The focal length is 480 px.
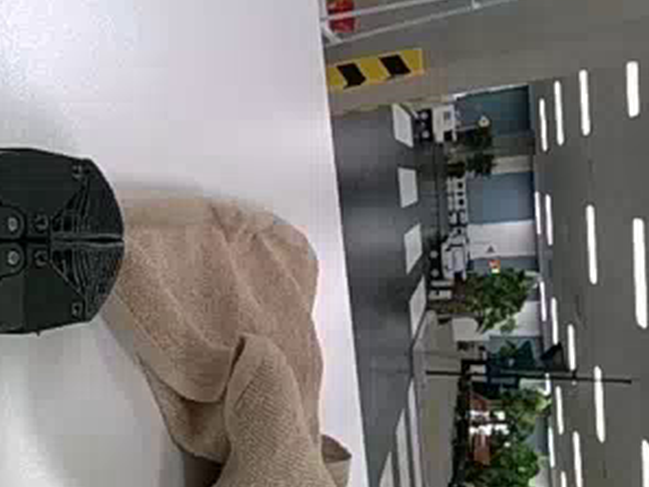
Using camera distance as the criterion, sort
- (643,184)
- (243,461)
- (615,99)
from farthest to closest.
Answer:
1. (615,99)
2. (643,184)
3. (243,461)

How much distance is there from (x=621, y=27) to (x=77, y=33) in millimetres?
2109

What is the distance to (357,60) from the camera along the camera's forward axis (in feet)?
6.733

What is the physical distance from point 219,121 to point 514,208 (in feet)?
37.521

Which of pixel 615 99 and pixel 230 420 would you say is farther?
pixel 615 99

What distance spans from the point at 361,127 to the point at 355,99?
219.0 cm

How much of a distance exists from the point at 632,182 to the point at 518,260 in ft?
17.793

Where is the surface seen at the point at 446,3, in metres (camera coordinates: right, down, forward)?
(0.479, -0.953, 1.908)

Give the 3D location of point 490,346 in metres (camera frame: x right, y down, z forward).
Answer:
(3.037, 1.899, 9.048)

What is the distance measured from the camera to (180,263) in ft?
0.879

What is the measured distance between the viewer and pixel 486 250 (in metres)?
11.258

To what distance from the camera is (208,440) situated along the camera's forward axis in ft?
0.842

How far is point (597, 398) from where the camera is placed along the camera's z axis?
769.6 centimetres

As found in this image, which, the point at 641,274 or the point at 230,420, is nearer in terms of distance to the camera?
the point at 230,420

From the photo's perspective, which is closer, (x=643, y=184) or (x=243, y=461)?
(x=243, y=461)

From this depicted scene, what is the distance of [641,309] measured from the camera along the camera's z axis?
5.750m

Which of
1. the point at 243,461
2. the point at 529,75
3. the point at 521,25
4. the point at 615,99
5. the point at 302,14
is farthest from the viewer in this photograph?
the point at 615,99

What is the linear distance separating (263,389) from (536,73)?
2.546 meters

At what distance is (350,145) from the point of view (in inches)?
166.44

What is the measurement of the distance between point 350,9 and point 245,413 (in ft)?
6.419

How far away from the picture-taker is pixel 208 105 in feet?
1.080

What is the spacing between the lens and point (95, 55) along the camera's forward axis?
231 millimetres

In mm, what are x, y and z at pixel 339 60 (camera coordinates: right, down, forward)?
(62, -803, 2073)
